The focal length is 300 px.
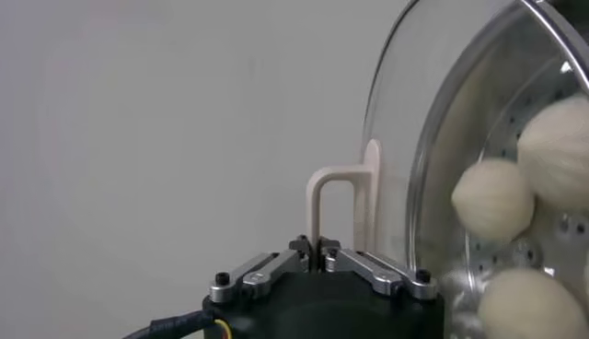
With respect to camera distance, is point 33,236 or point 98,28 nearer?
point 98,28

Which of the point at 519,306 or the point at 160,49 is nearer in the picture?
the point at 519,306

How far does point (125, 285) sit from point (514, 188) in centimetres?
62.2

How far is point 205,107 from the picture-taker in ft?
1.700

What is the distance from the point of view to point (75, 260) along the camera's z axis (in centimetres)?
55.5

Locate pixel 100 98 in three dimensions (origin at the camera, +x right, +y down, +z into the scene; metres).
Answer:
(-0.341, -0.129, 0.520)

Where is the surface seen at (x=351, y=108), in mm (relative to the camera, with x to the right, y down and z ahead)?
(91, -109, 514)

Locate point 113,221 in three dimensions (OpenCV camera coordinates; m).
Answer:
(-0.334, 0.089, 0.544)

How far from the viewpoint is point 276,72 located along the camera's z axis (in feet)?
1.668

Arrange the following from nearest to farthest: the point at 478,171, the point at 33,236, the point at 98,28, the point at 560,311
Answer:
the point at 560,311 → the point at 478,171 → the point at 98,28 → the point at 33,236

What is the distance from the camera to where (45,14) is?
0.509 metres

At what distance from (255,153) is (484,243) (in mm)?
358

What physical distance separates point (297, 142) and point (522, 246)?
0.343 m

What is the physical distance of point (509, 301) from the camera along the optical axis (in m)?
0.216

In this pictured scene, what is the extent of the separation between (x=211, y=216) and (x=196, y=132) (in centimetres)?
15.0

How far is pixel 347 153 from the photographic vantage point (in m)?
0.522

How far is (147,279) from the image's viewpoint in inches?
21.94

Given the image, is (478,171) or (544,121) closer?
(544,121)

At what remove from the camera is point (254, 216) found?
0.538 metres

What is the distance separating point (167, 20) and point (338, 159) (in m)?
0.370

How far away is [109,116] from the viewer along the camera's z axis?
1.715 ft

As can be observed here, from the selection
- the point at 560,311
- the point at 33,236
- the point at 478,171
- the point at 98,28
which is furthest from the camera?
the point at 33,236

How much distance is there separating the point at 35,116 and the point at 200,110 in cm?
29.5
